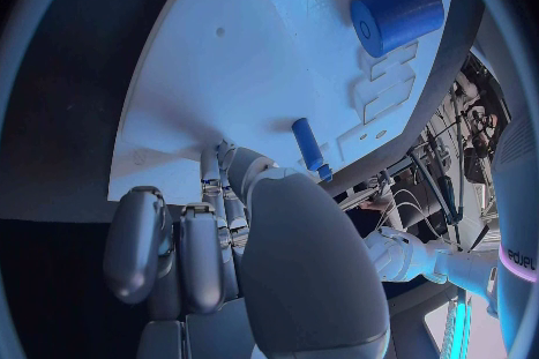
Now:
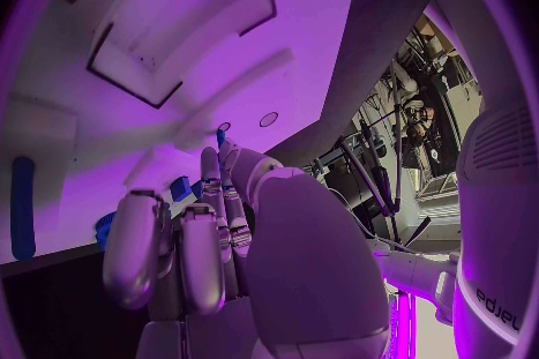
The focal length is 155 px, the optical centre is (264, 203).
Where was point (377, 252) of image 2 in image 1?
[443, 251]
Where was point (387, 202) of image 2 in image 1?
[451, 211]
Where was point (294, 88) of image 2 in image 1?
[396, 117]
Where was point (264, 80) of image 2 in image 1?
[387, 115]
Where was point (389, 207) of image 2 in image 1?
[453, 215]
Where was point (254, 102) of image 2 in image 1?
[379, 125]
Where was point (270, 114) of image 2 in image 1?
[381, 132]
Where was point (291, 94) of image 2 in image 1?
[393, 121]
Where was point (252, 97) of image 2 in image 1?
[380, 123]
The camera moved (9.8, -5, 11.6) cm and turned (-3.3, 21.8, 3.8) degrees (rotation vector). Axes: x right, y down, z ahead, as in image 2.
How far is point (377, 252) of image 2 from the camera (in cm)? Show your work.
Same point in image 1: (443, 251)
Lens distortion: too large to triangulate
Estimated depth: about 37.8 cm
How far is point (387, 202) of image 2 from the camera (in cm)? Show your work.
Same point in image 1: (451, 211)
Lens distortion: too large to triangulate
Estimated depth: about 57.2 cm
